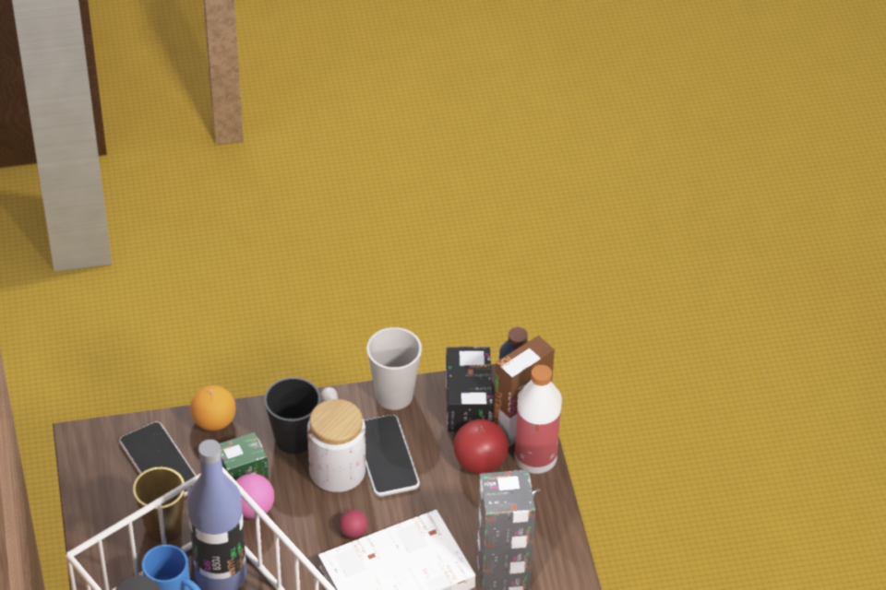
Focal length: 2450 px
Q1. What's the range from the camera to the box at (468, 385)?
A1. approximately 12.4 feet

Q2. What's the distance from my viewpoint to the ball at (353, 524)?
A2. approximately 11.9 feet

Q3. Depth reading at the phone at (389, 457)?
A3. approximately 12.3 feet

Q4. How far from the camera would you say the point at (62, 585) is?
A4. approximately 15.5 feet

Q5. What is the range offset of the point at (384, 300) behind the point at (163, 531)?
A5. approximately 5.5 feet

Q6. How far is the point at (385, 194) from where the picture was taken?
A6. approximately 17.8 feet

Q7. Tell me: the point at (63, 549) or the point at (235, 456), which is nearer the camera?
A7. the point at (235, 456)

